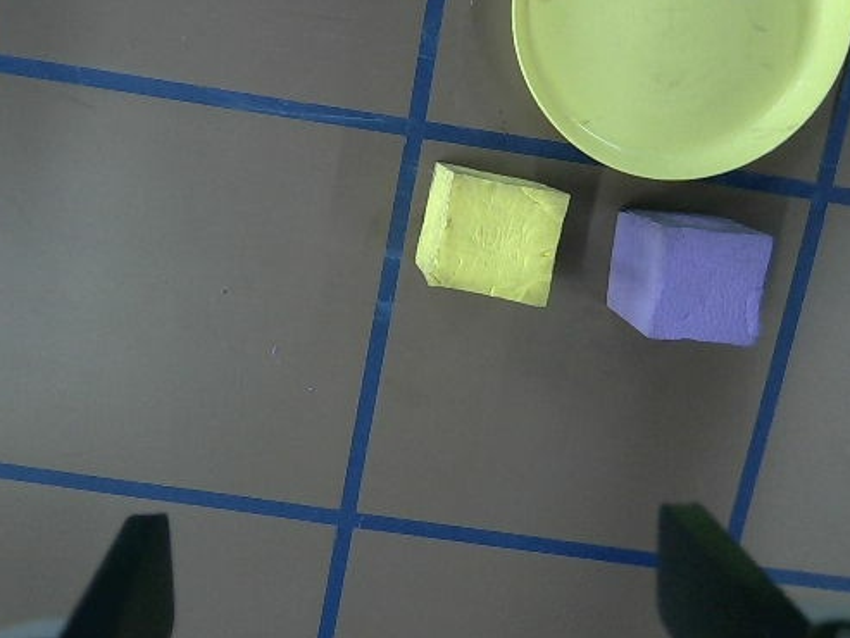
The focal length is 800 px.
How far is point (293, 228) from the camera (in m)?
0.458
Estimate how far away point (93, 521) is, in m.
0.488
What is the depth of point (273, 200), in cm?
45.5
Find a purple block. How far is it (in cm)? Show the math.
Location: (687, 273)
Opposite edges: (610, 269), (762, 286)
Size in pixels = sqrt((762 - 610)^2 + (286 - 269)^2) = 153 px
Real size: about 8.0 cm
Distance = focal length * real size / size in pixels = 800 * 8.0 / 153 = 41.8 cm
